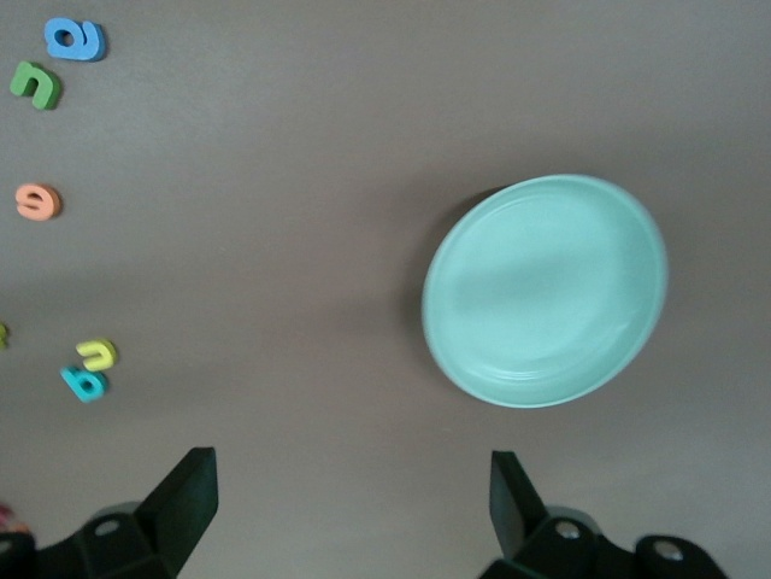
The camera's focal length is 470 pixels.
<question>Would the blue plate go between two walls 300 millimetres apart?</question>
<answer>Yes</answer>
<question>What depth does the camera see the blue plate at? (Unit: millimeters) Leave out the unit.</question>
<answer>394</answer>
